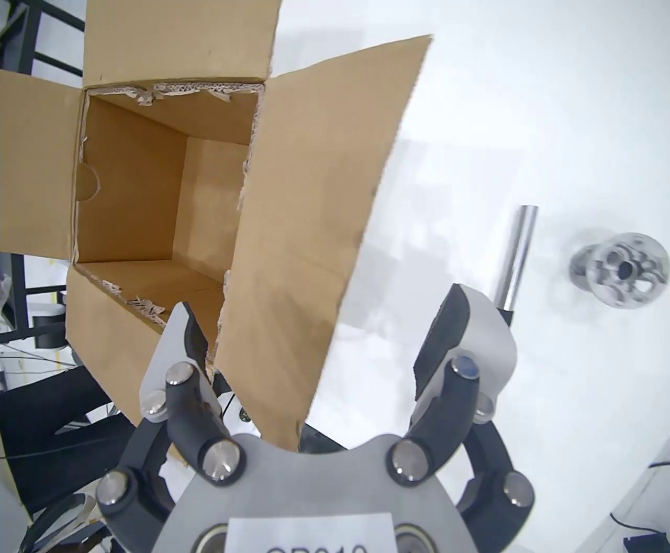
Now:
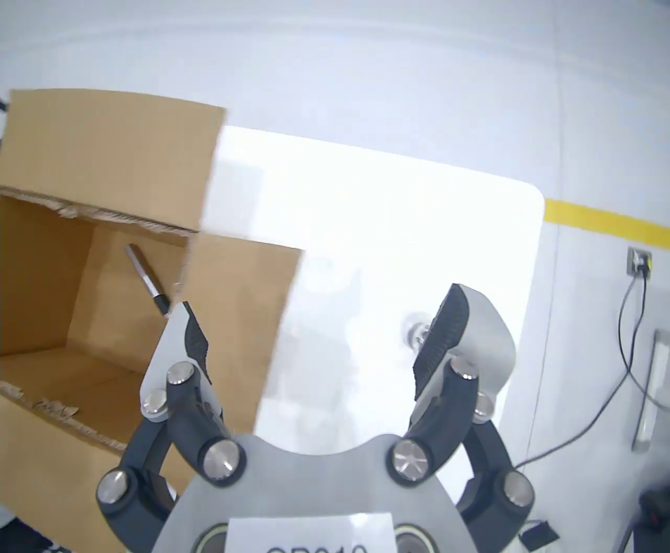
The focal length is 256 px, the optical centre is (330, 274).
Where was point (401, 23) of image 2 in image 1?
out of view
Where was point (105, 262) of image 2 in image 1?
[198, 176]
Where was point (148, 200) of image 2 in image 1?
[210, 52]
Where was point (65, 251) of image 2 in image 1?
[161, 163]
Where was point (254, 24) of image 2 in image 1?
out of view
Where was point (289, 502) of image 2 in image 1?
on the gripper
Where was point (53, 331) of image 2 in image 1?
[159, 242]
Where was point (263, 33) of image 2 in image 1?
out of view
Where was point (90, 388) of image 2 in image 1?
[182, 293]
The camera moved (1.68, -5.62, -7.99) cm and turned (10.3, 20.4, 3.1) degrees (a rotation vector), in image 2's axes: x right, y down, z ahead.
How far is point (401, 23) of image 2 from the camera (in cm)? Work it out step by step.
Same point in image 1: out of view, so can't triangulate
Depth ~ 107.7 cm
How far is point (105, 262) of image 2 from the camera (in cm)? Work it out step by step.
Same point in image 1: (198, 176)
Lens distortion: too large to triangulate
Depth ~ 40.8 cm
